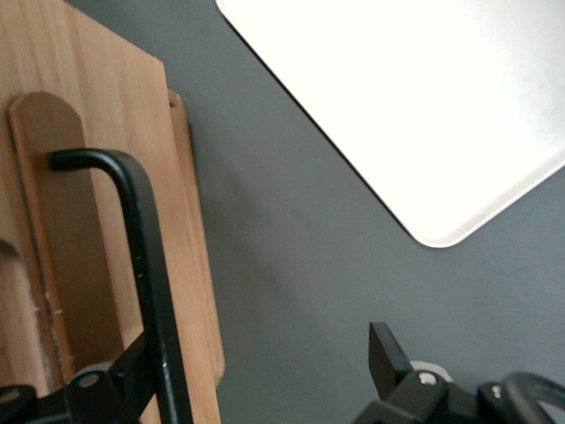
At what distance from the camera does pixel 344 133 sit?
1.215 ft

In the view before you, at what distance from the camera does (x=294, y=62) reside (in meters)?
0.366

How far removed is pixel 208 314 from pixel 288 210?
0.508 ft

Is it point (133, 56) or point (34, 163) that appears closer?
point (34, 163)

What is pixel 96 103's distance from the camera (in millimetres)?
167

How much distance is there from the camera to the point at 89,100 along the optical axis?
6.37 inches

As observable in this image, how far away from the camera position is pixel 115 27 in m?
0.391

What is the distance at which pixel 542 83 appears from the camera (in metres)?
0.336

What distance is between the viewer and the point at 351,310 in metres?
0.403

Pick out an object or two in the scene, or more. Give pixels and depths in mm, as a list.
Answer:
- handle (146, 266): 116 mm

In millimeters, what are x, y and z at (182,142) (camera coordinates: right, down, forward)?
(-115, -77, 375)

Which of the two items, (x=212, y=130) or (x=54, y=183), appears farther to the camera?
(x=212, y=130)

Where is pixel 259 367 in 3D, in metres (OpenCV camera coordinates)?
(-0.034, 0.199, 0.434)

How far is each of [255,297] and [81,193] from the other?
0.998 ft

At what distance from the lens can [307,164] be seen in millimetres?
384

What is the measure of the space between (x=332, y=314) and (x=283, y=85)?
0.272 meters

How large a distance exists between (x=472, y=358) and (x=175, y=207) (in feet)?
1.221

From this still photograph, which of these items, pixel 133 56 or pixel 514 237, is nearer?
pixel 133 56
